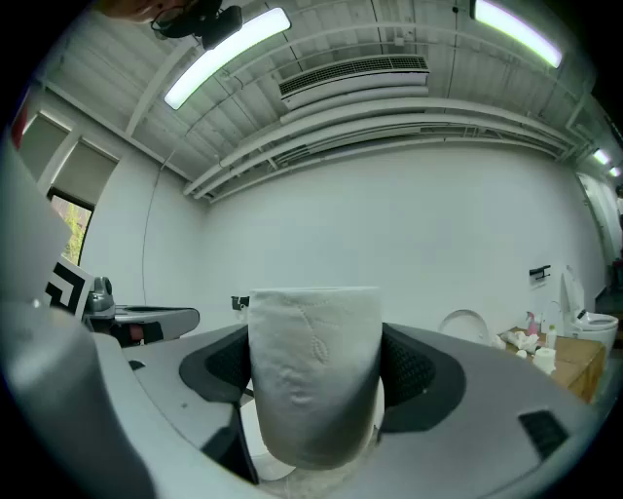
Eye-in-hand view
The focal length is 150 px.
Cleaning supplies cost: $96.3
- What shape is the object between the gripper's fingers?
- It is a cylinder.
- What distance is the roll @ <314, 375> from the camera at? Reply in plain English.
- The roll @ <314, 375> is at a depth of 5.6 centimeters.
- which is deeper the point at <281, 351> or the point at <355, 115>
Reply in plain English.
- Seen from the camera, of the point at <281, 351> and the point at <355, 115> the further one is the point at <355, 115>.
- Report the depth value at the point at <307, 134>. Reply in plain English.
- The photo places the point at <307, 134> at a depth of 125.9 centimeters.
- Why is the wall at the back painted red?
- The back wall isn't red; it's white.
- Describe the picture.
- A fisheye view shows a gripper holding a white toilet paper roll in a white-walled room, with a table of small items and a toilet on the right.
- What's the camera's distance to the point at <338, 335>? Reply in plain English.
- The camera sees the point at <338, 335> at a depth of 6.1 centimeters.
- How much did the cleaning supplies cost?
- $96.3
